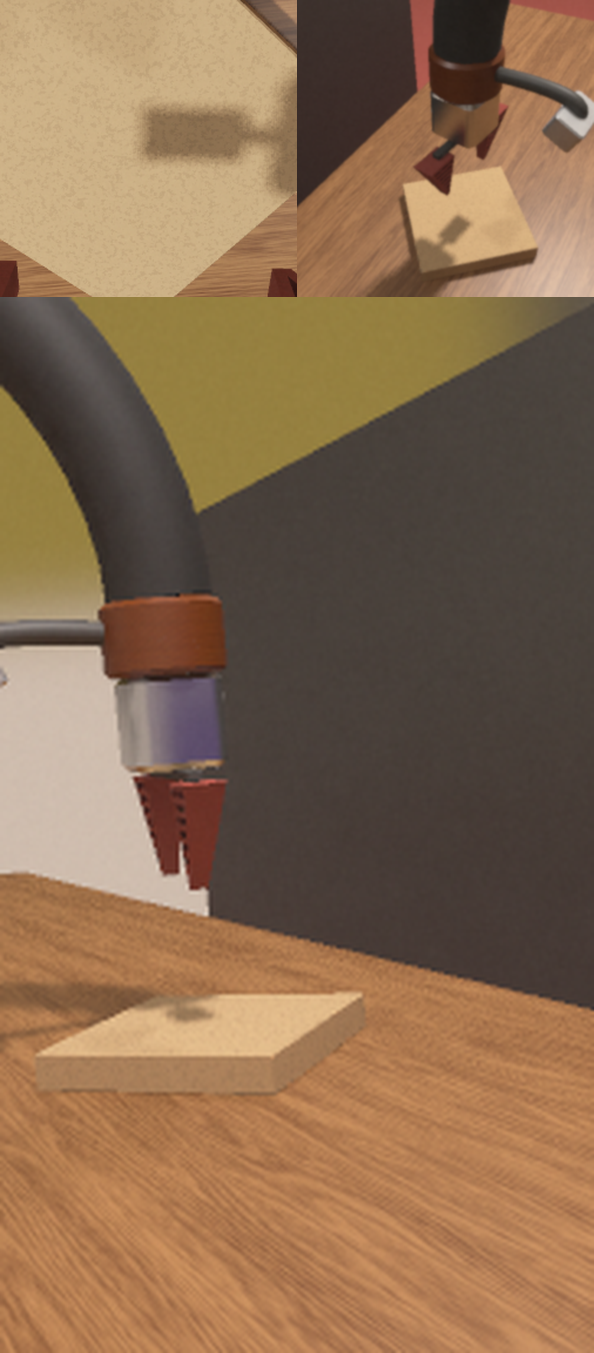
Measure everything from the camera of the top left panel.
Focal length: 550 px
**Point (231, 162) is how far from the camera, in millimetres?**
around 218 mm

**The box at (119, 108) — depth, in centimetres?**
around 20.6 cm

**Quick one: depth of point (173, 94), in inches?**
around 8.0 in

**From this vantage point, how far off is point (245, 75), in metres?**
around 0.200 m

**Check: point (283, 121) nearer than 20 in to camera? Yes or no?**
yes

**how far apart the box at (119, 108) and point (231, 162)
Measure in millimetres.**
around 50 mm

